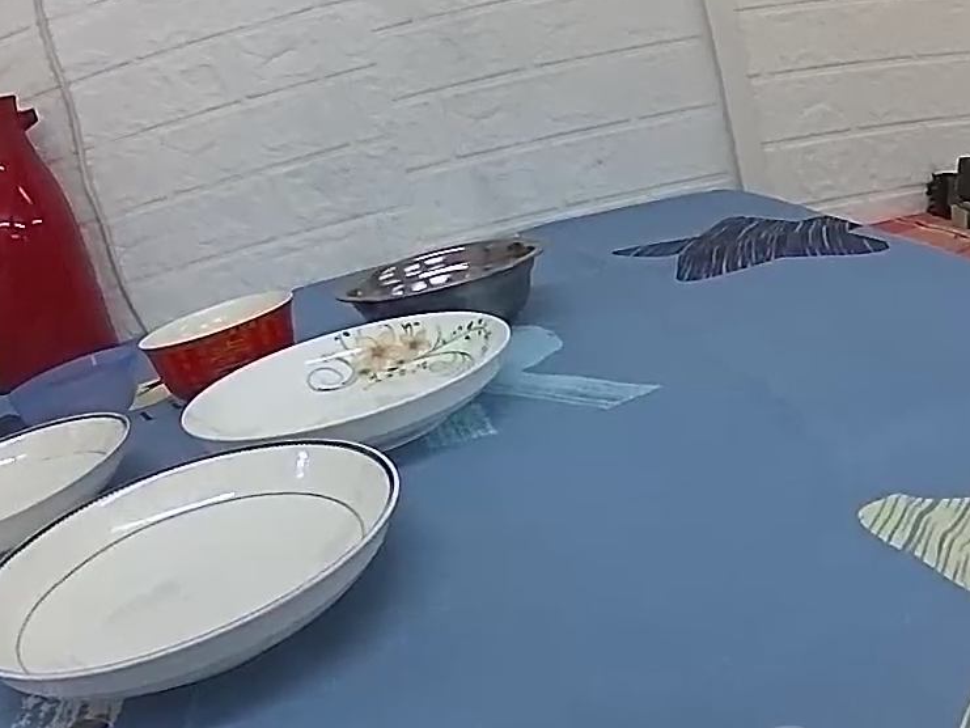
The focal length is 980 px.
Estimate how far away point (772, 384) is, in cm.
43.9
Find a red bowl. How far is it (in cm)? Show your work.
Pixel: (221, 338)
Edge pixels: (157, 373), (291, 300)
Size in the image = √((291 − 157)² + (373 − 300)²) = 153 px
Real size ≈ 9.8 cm
Depth = focal length × real size / size in the image = 980 × 9.8 / 153 = 62.8 cm
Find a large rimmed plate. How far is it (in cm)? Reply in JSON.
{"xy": [191, 568], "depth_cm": 38.6}
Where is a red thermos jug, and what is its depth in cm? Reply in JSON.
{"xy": [17, 255], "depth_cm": 86.6}
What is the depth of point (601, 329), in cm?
58.3
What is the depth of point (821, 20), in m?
0.94
